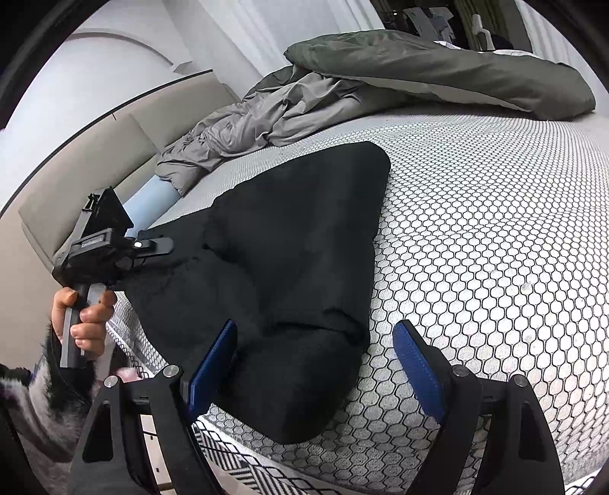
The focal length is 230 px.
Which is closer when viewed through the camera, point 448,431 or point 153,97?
point 448,431

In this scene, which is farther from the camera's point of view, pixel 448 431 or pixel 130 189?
pixel 130 189

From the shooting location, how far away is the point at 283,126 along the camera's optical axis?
65.3cm

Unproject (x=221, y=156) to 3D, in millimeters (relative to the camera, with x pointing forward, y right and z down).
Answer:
(860, -381, -422)

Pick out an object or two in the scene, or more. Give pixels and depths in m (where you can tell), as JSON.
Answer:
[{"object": "black soft-fabric pants", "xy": [297, 248]}, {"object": "rumpled grey quilt", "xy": [267, 114], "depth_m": 0.671}, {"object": "beige padded headboard", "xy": [76, 164]}, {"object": "pale blue cylindrical bolster", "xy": [152, 198], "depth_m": 0.802}, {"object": "dark olive duvet", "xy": [438, 65]}]

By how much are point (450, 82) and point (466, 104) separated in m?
0.091

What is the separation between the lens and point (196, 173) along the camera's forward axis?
87.3cm

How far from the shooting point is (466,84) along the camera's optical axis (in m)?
0.296

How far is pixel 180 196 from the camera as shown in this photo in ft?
2.854

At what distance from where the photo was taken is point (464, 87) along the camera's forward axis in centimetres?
30.7

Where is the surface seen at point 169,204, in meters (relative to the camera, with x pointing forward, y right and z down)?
(0.849, -0.615, -0.227)

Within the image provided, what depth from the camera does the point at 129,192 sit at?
930mm

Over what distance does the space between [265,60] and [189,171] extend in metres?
1.371

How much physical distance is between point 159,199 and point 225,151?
1.153ft

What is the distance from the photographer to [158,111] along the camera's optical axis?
118.1 cm

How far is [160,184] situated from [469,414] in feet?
3.685

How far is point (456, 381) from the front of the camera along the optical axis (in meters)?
0.064
